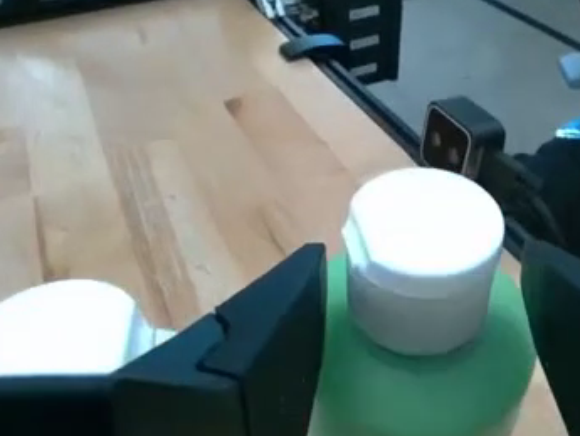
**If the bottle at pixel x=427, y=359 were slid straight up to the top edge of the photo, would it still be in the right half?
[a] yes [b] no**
a

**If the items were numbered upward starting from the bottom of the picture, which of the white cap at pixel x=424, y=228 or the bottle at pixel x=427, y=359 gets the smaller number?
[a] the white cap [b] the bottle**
b

